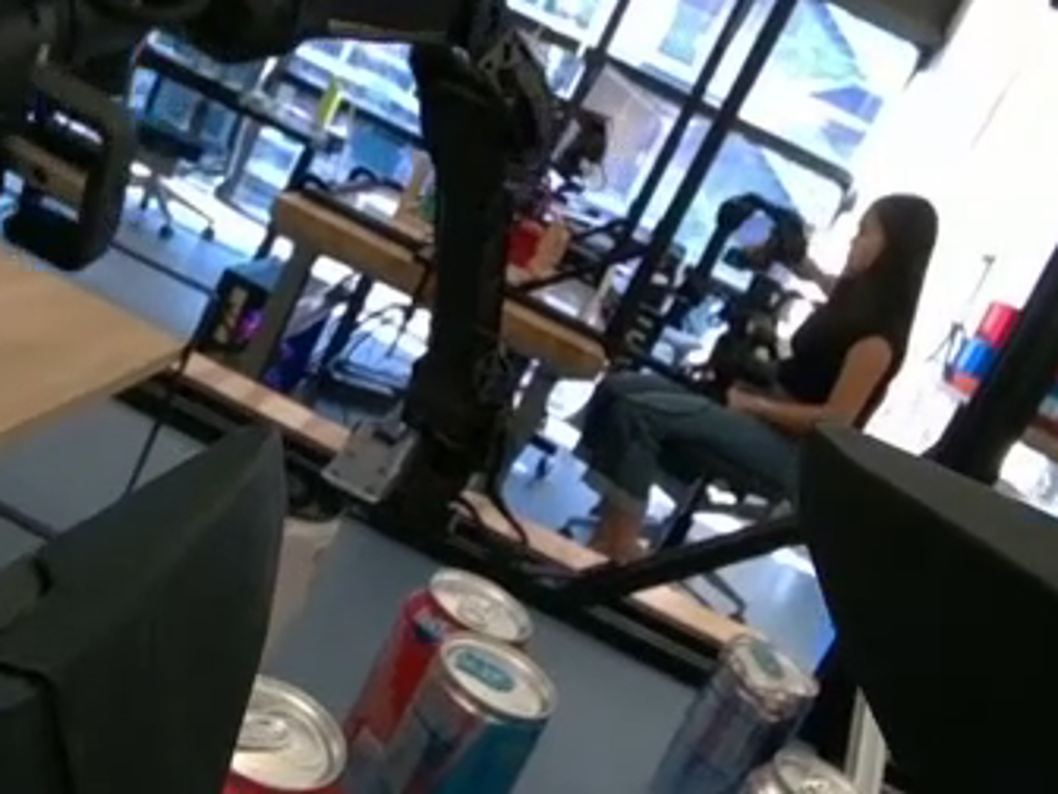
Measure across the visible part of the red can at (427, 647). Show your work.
Real size ≈ 8.5 cm
Edge pixels: (359, 697), (502, 593)
Size in pixels = √((502 - 359)² + (697 - 593)²) = 177 px
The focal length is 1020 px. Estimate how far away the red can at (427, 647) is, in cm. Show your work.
Depth = focal length · real size / size in pixels = 1020 · 8.5 / 177 = 49.0 cm
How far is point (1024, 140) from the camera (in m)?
4.623
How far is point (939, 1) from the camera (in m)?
4.824
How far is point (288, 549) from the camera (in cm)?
42.0
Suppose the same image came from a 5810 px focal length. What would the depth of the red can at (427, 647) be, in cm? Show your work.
Depth = focal length · real size / size in pixels = 5810 · 8.5 / 177 = 279.0 cm
